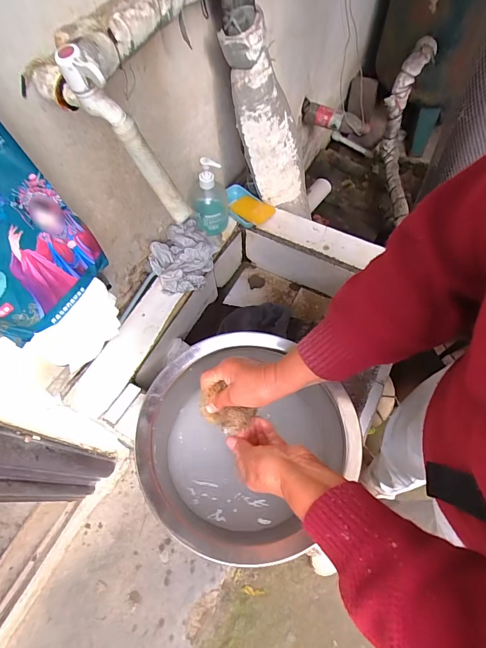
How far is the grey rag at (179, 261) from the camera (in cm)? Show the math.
Opposite edges: (161, 285), (213, 239)
Real span ≈ 14.3 cm
Apparent span = sqrt((213 - 161)^2 + (285 - 239)^2) = 69 px
Focal length ≈ 370 px
Depth = focal length * real span / apparent span = 370 * 14.3 / 69 = 76.7 cm
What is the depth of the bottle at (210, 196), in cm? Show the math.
Opposite edges: (200, 158), (216, 236)
Real span ≈ 16.5 cm
Apparent span = sqrt((216 - 200)^2 + (236 - 158)^2) = 80 px
Depth = focal length * real span / apparent span = 370 * 16.5 / 80 = 76.3 cm
